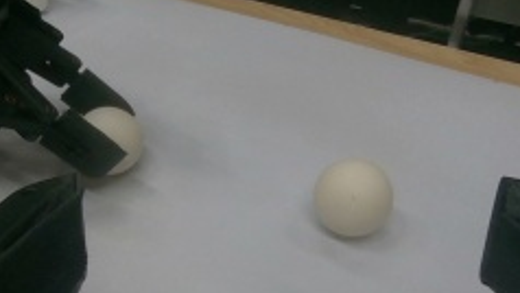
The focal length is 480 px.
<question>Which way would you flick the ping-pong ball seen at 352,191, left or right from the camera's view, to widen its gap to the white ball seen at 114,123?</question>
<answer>right</answer>
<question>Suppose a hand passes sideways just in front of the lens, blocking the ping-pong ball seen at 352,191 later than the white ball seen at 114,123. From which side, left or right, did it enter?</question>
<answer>left</answer>
